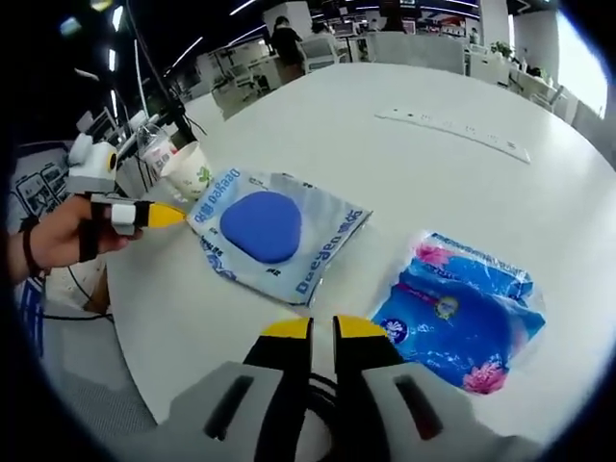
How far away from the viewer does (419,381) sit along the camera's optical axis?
0.049 metres

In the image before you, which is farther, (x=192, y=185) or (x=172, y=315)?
(x=192, y=185)

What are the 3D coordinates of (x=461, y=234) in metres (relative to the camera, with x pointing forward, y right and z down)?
(0.160, 0.138, 0.008)

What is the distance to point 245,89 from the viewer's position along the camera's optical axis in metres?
3.691

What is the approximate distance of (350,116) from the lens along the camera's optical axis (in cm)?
34.2

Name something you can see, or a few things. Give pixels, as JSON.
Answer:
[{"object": "clear packet", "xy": [269, 234]}]

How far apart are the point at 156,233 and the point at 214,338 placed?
0.794 feet

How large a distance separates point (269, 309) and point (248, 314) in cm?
2.2

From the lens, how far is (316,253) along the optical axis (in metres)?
0.170

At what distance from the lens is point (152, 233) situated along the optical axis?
0.924ft

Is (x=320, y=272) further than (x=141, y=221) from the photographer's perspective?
No

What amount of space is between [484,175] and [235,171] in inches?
13.41

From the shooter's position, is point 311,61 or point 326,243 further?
point 311,61

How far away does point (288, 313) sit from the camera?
158 mm

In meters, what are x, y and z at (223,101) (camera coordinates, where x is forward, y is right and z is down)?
(3.786, -2.199, -2.928)

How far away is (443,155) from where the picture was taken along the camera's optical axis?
0.229m

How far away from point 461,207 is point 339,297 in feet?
0.516

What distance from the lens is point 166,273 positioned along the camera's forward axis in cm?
21.5
